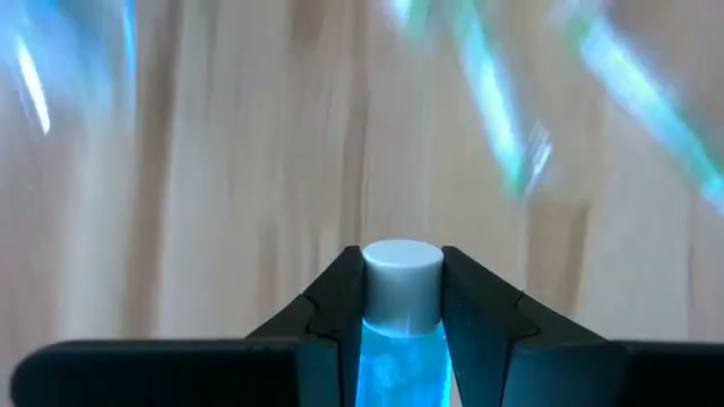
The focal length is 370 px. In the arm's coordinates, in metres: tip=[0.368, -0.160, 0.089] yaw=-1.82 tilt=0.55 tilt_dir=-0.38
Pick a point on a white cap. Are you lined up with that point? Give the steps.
White cap: at (403, 269)
Going straight down, the gripper lands at: (398, 270)
Offset right in the image ≈ -0.003 m
Offset up in the image ≈ -0.001 m
Image right, in the arm's axes = (cos(yaw), sin(yaw)) = (cos(-1.82), sin(-1.82)) = (-0.247, -0.969)
Image up, in the arm's axes = (-sin(yaw), cos(yaw)) = (0.969, -0.247)
Move = offset right × image right + offset up × image up = -0.003 × (-0.247, -0.969) + (-0.001) × (0.969, -0.247) = (0.000, 0.003) m
Goal = tip + move = (0.368, -0.160) + (0.000, 0.003) = (0.368, -0.157) m
Distance to move = √(0.000² + 0.003²) = 0.003 m
Lined up (within 0.02 m)? 0.003 < 0.02, so yes
